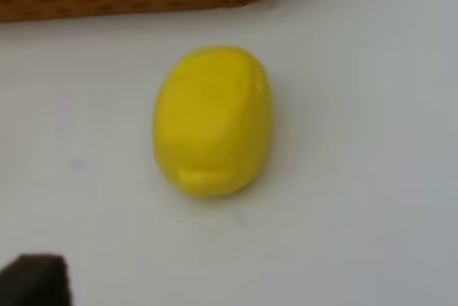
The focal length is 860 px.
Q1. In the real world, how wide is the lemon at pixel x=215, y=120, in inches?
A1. about 2.4 in

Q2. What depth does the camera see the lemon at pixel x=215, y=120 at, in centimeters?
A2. about 42.0 cm

